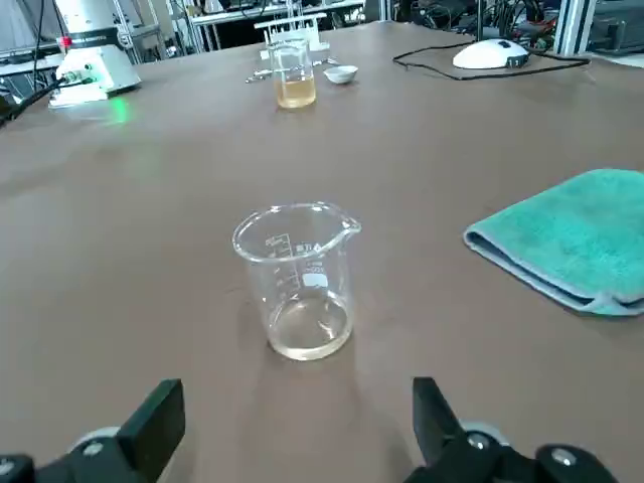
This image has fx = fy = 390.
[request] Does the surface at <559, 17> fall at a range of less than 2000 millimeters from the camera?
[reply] Yes.
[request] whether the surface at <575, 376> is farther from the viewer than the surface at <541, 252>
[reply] No.
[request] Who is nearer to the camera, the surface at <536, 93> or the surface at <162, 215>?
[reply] surface at <162, 215>
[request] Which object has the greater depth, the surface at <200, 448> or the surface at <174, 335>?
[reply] surface at <174, 335>
